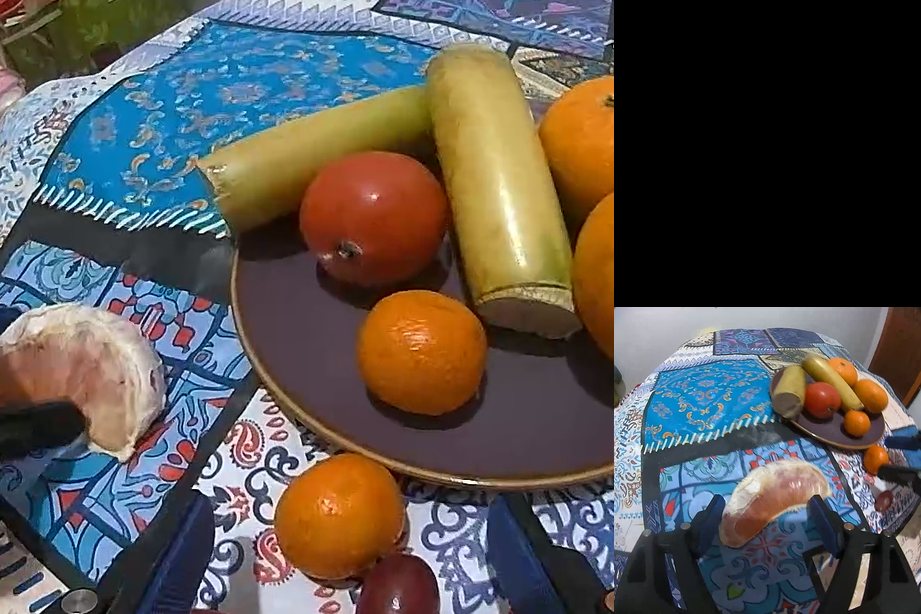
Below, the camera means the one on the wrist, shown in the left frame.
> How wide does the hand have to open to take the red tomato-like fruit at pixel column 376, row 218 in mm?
About 51 mm
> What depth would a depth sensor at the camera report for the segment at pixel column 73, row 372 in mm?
About 176 mm
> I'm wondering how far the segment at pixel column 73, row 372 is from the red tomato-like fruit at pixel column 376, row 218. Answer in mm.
About 124 mm
